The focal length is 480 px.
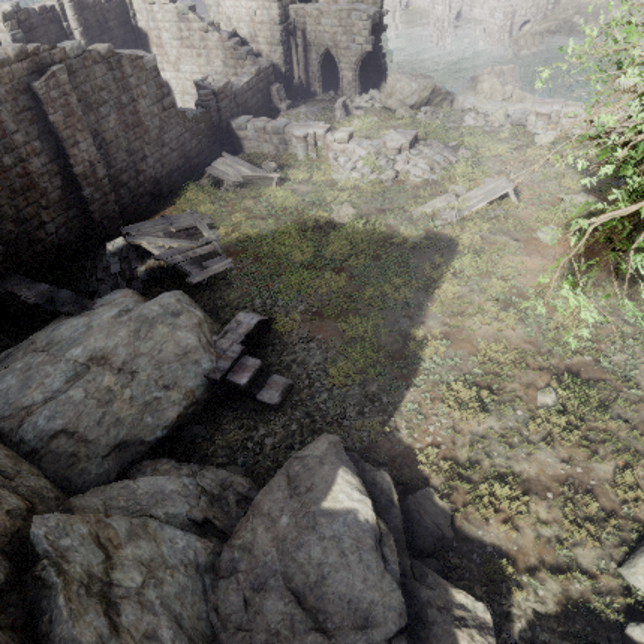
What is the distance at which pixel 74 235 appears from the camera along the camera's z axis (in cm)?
1842

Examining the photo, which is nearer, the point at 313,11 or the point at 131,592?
the point at 131,592

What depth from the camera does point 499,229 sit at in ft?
54.8

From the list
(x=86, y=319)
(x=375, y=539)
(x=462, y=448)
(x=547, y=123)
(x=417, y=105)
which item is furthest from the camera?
(x=417, y=105)

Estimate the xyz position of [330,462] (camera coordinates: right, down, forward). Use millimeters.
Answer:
(125, 2625, 9262)

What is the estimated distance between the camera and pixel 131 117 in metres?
19.3

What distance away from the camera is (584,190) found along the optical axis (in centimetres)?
1787

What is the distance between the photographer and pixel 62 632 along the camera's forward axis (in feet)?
19.1

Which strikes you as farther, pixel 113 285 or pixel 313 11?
pixel 313 11

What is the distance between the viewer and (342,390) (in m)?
12.0

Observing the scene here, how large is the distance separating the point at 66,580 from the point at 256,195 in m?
17.3

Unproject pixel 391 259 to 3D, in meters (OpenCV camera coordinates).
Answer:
(2.27, -2.11, 16.07)

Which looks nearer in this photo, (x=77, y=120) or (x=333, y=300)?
(x=333, y=300)

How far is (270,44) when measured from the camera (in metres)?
30.5

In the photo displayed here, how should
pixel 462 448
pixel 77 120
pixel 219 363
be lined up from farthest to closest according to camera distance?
pixel 77 120
pixel 219 363
pixel 462 448

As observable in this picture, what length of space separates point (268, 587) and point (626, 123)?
2368 centimetres

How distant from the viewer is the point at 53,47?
15453mm

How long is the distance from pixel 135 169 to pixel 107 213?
2.60 metres

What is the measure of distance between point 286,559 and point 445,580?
2542 millimetres

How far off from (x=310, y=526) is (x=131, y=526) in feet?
9.88

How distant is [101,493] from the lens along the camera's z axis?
9210 mm

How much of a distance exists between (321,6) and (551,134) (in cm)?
1586

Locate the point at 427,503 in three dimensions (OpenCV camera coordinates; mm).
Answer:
(2022, 3519, 9730)
